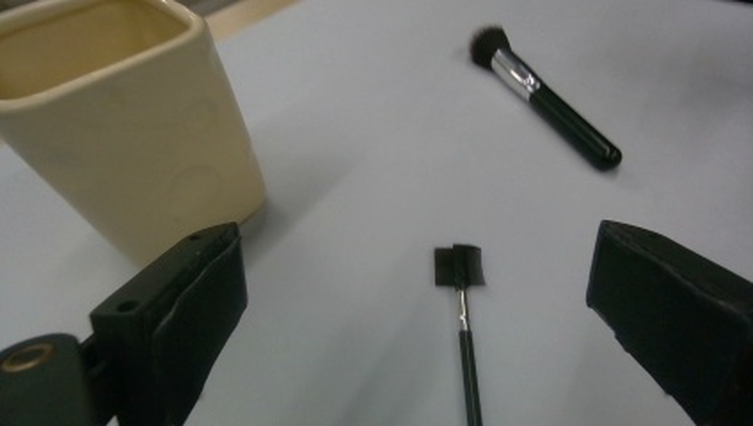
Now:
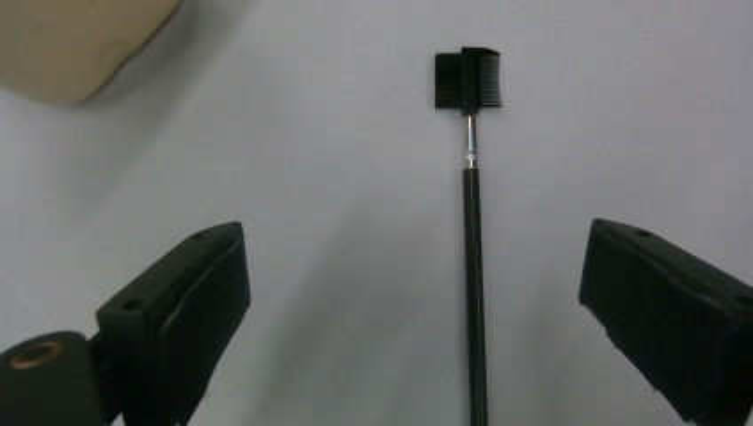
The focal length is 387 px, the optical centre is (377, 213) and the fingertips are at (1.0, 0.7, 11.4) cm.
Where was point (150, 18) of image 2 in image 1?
[235, 217]
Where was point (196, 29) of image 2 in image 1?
[264, 225]
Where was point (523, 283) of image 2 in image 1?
out of view
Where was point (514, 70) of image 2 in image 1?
[493, 263]
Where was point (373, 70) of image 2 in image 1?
[389, 258]
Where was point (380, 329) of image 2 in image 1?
out of view
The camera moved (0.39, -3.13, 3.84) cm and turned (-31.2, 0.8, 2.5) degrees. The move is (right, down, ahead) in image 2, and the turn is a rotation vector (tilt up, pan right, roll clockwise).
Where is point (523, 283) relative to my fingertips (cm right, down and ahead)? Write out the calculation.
Match in image 1: out of view, so can't triangulate
Depth by eye ≈ 14.2 cm
Right of the camera = (x − centre x) × depth / focal length = (523 − 377) × 14.2 / 387 = 5.4 cm
Down from the camera = (y − centre y) × depth / focal length = (283 − 213) × 14.2 / 387 = 2.6 cm
Offset = (right, down, depth) − fingertips = (5.4, 2.6, 14.2) − (1.0, 0.7, 11.4) = (4.4, 1.9, 2.8) cm
Between the fingers? no
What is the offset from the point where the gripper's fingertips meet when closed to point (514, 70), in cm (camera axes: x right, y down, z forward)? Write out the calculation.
Match in image 1: (493, 263)
Lens distortion: small
With the camera's turn undone = (493, 263) rotated by (31.2, -0.8, -2.5) degrees = (494, 37)
Disparity in y = 37 − 70 = -33 px
Pixels from centre = 37 − 213 = -176 px
Depth = (focal length × move down − pixels from centre × move ahead) / disparity = (387 × (-3.13) − (-176) × 3.84) / (-33) = (-1211.31 − (-675.84)) / (-33) = -535.47 / (-33) = 16.2 cm
Right of the camera = (x − centre x) × depth / focal length = (514 − 377) × 16.2 / 387 = 5.7 cm
Down from the camera = (y − centre y) × depth / focal length = (70 − 213) × 16.2 / 387 = -6.0 cm
Offset = (right, down, depth) − fingertips = (5.7, -6.0, 16.2) − (1.0, 0.7, 11.4) = (4.7, -6.7, 4.8) cm
Between the fingers? no
